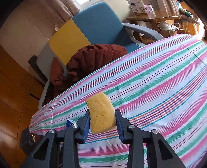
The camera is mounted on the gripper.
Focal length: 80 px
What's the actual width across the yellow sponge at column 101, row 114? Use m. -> Best guess: 0.034 meters.
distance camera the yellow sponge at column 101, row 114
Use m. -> Its depth is about 0.097 meters.
